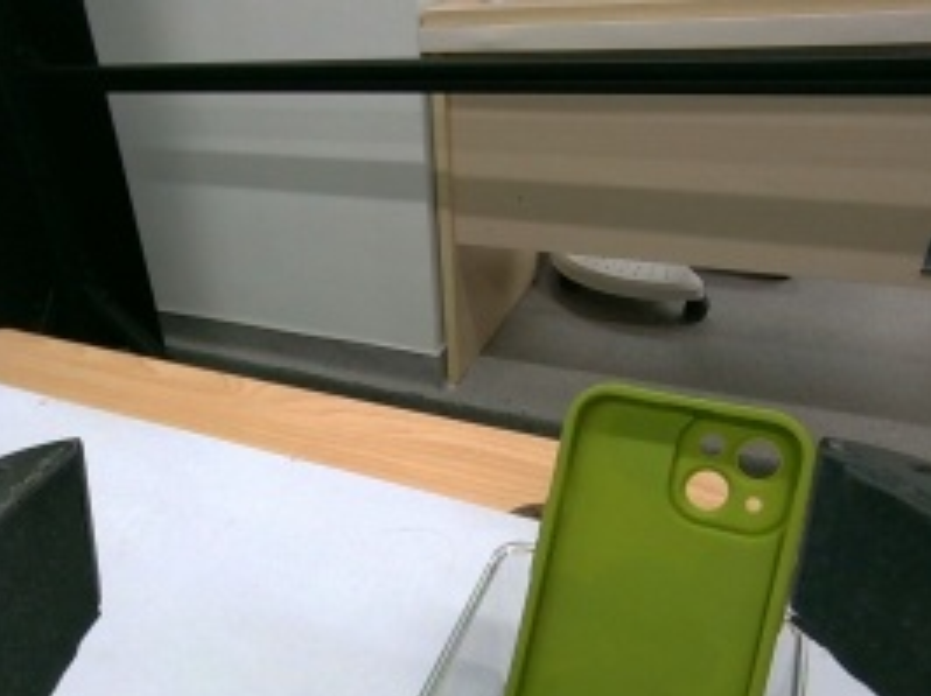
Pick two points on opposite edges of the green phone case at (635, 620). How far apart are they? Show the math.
Physical size ≈ 7.5 cm
Opposite edges: (529, 597), (772, 650)
Size in the image = √((772 − 529)² + (650 − 597)²) = 249 px
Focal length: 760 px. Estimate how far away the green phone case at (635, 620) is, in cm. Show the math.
Distance = focal length × physical size / size in the image = 760 × 7.5 / 249 = 22.9 cm
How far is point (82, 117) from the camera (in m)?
1.411
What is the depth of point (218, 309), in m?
1.858
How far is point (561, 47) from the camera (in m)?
1.165
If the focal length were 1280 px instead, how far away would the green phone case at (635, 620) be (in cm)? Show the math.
Distance = focal length × physical size / size in the image = 1280 × 7.5 / 249 = 38.6 cm
